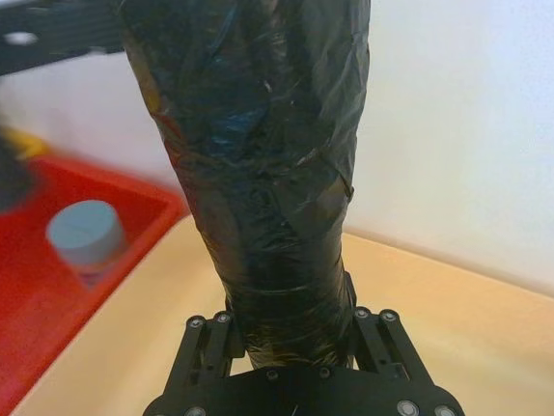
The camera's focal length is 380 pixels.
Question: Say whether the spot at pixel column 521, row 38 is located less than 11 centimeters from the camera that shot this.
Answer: nope

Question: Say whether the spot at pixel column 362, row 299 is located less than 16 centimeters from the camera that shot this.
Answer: nope

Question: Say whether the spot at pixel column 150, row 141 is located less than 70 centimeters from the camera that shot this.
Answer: yep

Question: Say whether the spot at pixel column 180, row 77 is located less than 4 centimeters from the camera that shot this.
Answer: nope

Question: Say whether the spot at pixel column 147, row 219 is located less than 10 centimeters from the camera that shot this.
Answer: nope

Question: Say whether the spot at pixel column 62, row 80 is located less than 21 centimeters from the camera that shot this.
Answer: nope

